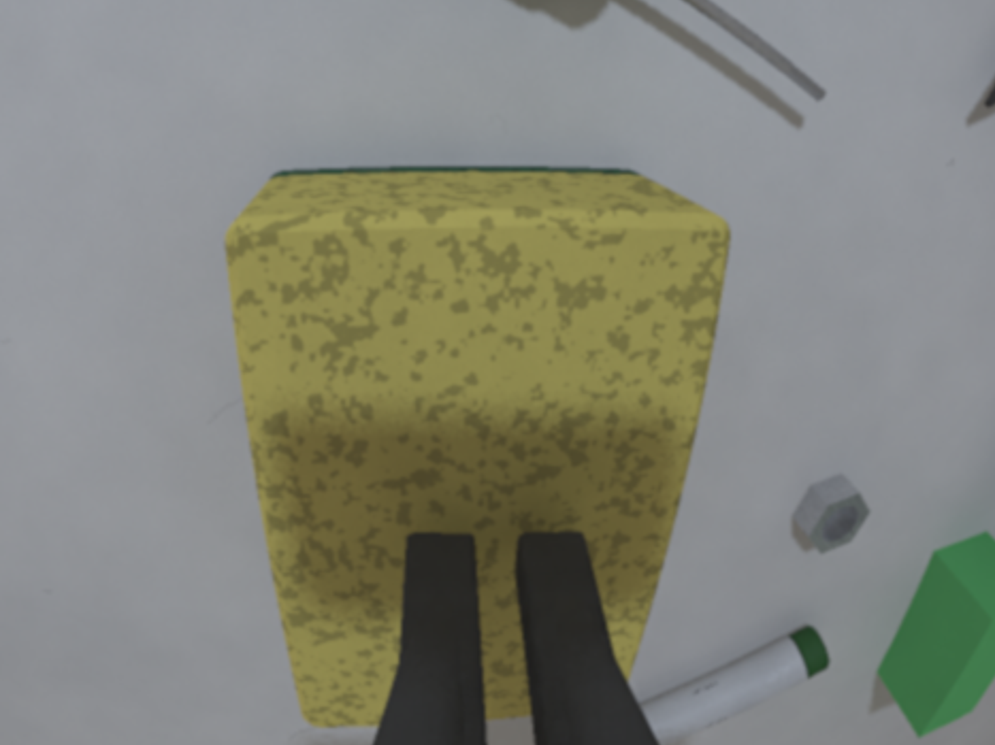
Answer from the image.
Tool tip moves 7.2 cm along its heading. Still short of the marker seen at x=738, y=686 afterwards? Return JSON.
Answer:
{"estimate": false}
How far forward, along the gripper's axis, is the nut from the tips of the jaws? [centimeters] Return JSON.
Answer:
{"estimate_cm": 4.5}
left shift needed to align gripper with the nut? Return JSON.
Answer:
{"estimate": false}
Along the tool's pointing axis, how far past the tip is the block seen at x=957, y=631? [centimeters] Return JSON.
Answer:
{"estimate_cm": 3.3}
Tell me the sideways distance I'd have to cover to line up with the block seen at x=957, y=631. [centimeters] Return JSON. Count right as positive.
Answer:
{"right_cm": 17.5}
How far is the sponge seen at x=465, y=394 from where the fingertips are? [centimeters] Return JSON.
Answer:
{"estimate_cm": 2.8}
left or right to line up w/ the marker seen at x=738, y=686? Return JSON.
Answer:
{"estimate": "right"}
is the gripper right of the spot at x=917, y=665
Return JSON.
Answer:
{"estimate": false}
